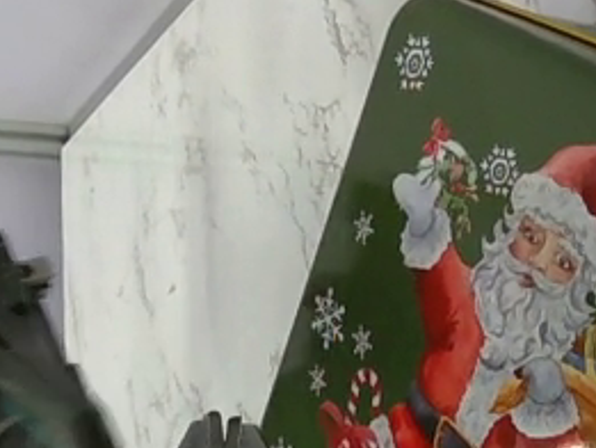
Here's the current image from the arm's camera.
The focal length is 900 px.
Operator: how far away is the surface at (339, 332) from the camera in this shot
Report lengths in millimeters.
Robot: approx. 256 mm
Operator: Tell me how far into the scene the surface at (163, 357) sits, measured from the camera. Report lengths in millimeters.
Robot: approx. 575 mm
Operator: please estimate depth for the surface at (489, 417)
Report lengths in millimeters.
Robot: approx. 202 mm
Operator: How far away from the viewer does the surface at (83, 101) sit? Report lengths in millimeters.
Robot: approx. 783 mm
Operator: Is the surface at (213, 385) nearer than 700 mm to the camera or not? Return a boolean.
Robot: true
